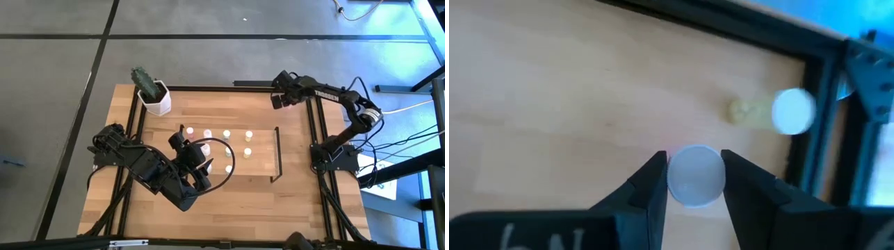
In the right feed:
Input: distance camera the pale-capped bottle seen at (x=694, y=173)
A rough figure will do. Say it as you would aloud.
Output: ninety-five millimetres
